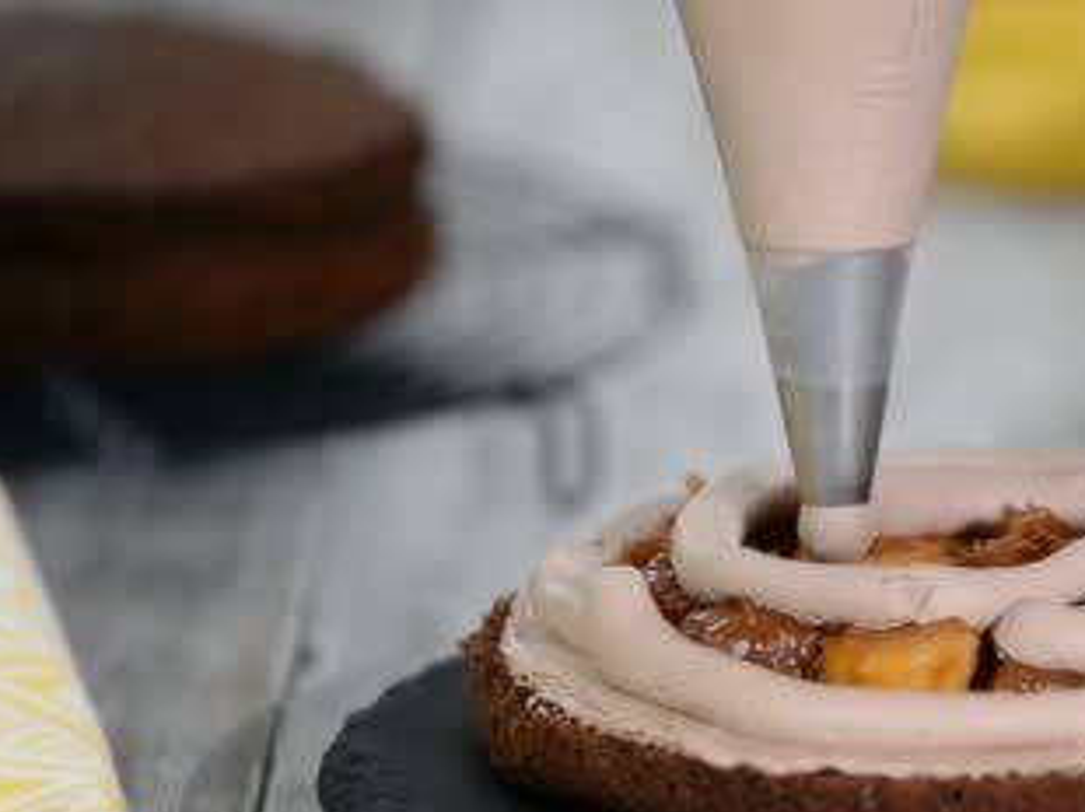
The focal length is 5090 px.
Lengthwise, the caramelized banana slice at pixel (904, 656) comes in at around three centimetres.
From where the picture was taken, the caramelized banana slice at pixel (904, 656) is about ninety-one centimetres away.
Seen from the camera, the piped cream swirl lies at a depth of ninety-two centimetres.
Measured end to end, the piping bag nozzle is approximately five centimetres.
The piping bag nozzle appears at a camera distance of ninety-five centimetres.
